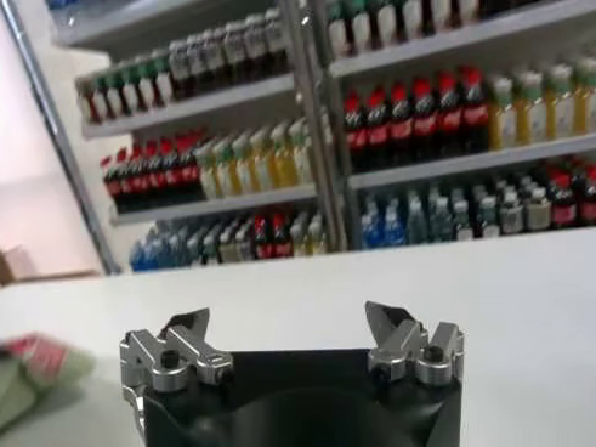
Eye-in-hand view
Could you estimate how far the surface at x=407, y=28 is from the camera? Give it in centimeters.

120.6 cm

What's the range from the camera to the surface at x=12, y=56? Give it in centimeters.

213.1 cm

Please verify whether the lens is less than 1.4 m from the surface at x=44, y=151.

no

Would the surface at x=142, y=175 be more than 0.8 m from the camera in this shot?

yes

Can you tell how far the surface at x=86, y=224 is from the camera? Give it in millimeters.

1553 mm

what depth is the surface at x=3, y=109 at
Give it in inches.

89.1 in

